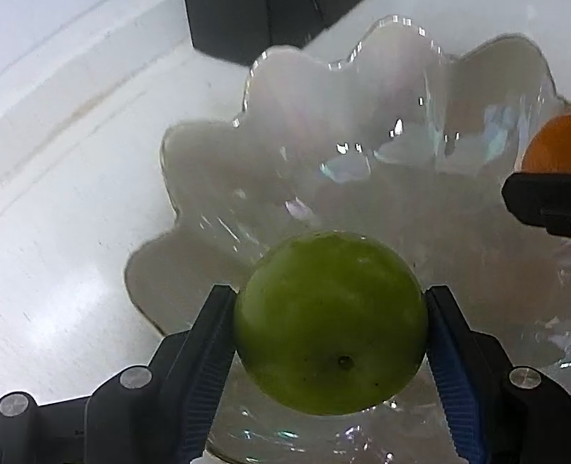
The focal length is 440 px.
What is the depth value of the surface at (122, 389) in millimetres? 76
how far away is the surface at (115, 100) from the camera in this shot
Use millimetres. 295
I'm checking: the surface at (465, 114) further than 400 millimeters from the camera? no
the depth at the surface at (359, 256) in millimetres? 100
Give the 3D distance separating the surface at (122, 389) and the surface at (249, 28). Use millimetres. 241
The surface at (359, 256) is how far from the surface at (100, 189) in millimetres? 199
